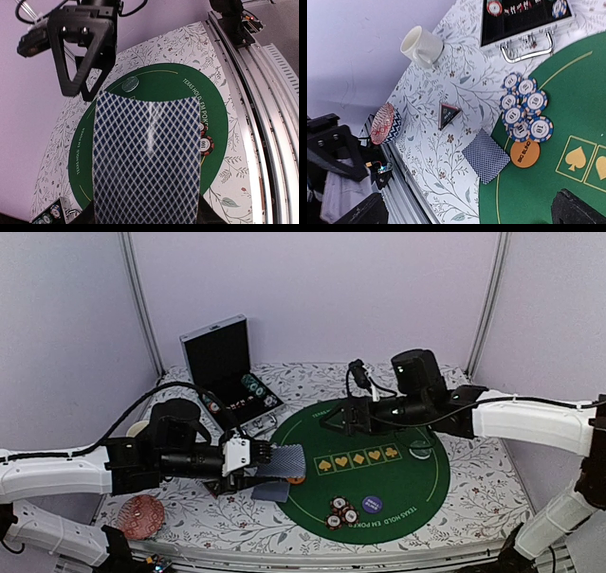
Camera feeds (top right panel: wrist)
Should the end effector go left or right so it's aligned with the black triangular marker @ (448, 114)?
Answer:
left
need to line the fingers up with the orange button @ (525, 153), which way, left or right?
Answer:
right
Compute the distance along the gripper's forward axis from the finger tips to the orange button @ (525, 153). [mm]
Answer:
166
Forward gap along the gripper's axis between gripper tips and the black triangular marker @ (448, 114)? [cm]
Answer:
31.1
